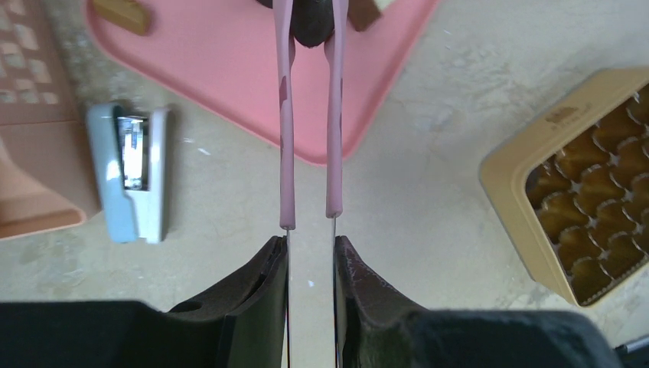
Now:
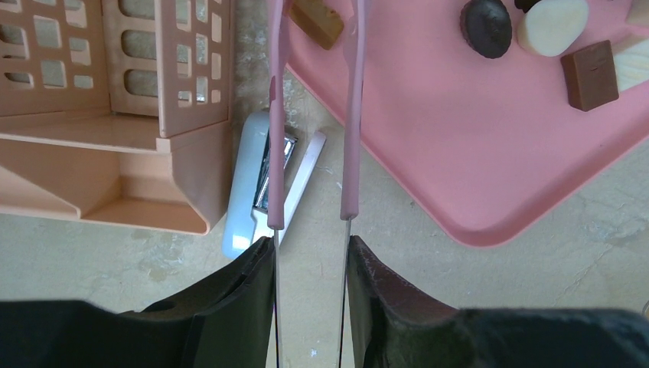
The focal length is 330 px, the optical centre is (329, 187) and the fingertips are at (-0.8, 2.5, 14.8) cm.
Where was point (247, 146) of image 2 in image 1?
[97, 136]
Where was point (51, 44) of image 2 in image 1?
out of view
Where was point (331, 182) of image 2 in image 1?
[193, 150]
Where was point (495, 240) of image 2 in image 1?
[346, 152]
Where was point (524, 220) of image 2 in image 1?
[361, 130]
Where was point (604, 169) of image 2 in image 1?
[398, 72]
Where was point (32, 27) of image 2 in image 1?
out of view
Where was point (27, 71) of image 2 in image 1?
out of view
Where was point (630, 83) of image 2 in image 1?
[386, 2]
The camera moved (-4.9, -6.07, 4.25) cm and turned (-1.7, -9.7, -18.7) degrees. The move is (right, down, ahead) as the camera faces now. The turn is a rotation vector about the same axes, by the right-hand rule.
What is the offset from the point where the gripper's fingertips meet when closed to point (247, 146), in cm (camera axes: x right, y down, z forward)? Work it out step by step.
Same point in image 1: (97, 136)
Lens distortion: small
With the camera's turn undone = (97, 136) rotated by (1.7, 9.7, 18.7) degrees = (197, 74)
Shift in y = 74 - 146 = -72 px
Pixels from centre = 74 - 187 = -113 px
Depth = (focal length * move down - pixels from centre * move ahead) / shift = (330 * (-6.07) - (-113) * 4.25) / (-72) = (-2003.1 - (-480.25)) / (-72) = -1522.85 / (-72) = 21.2 cm
Right of the camera = (x - centre x) * depth / focal length = (247 - 329) * 21.2 / 330 = -5.3 cm
Down from the camera = (y - centre y) * depth / focal length = (146 - 187) * 21.2 / 330 = -2.6 cm
From the fingertips = (right, down, depth) - fingertips = (-5.3, -2.6, 21.2) - (-0.8, 2.5, 14.8) = (-4.5, -5.1, 6.4) cm
Between the fingers? no
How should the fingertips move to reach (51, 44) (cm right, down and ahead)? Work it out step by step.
Same point in image 1: out of view, so can't triangulate
Depth by eye ~ 18.3 cm
Right of the camera ~ -15.6 cm
Down from the camera ~ -8.0 cm
From the fingertips = (right, down, depth) - fingertips = (-15.6, -8.0, 18.3) - (-0.8, 2.5, 14.8) = (-14.8, -10.5, 3.5) cm
Between the fingers? no
